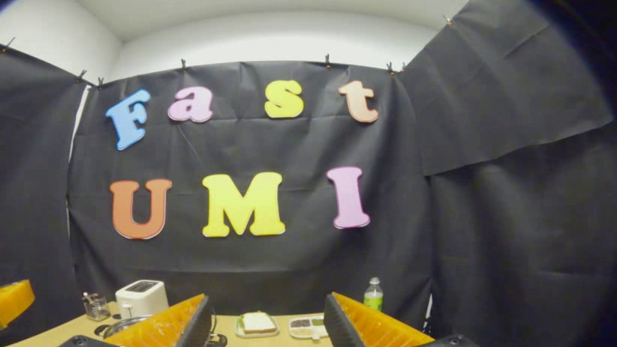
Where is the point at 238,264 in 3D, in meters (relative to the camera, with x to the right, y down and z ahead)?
(-0.291, 0.437, 0.926)

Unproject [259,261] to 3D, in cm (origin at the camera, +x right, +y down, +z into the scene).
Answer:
(-20.1, 42.3, 94.6)

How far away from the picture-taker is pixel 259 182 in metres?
1.07

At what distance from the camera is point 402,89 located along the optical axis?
1.30 m

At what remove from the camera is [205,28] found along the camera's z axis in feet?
4.58

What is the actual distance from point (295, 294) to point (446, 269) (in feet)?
2.31

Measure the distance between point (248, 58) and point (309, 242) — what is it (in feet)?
4.18

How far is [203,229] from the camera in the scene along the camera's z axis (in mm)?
948

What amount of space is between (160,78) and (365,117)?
116.7 cm

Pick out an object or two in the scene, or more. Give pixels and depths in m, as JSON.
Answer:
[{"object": "sandwich plate", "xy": [257, 324], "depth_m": 0.639}, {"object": "green bottle", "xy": [374, 294], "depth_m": 0.652}]

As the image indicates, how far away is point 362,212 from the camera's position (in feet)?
3.51

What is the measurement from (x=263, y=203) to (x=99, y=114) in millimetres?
1049

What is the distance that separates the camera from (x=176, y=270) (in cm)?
85.8

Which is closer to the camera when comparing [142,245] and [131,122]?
[142,245]

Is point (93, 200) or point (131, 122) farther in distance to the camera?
point (131, 122)

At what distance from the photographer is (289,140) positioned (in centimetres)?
115.6

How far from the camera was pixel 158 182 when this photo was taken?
0.95 m

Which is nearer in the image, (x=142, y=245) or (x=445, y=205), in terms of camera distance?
(x=142, y=245)
